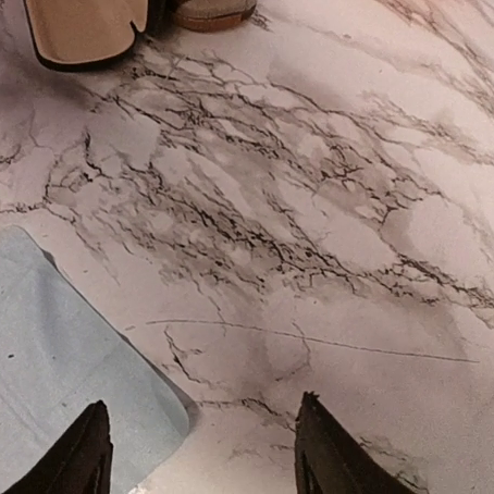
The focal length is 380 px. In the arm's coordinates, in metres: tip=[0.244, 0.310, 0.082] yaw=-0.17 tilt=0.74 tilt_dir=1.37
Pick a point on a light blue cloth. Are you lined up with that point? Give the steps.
Light blue cloth: pixel (23, 374)
Where the gripper would land if lowered straight down: (197, 387)
Gap right in the picture ~ -0.085 m
Gap up in the picture ~ 0.002 m
Picture right, in the arm's axes = (cos(yaw), sin(yaw)) = (cos(-0.17), sin(-0.17)) = (0.986, -0.169)
Picture up, in the arm's axes = (-sin(yaw), cos(yaw)) = (0.169, 0.986)
Move = gap right * picture right + gap up * picture up = -0.085 * (0.986, -0.169) + 0.002 * (0.169, 0.986) = (-0.083, 0.016) m
New position = tip + move = (0.244, 0.310) + (-0.083, 0.016) = (0.161, 0.326) m
Length of the move = sqrt((-0.083)**2 + 0.016**2) = 0.085 m
Lined up (within 0.02 m)? 0.085 >= 0.02, so no
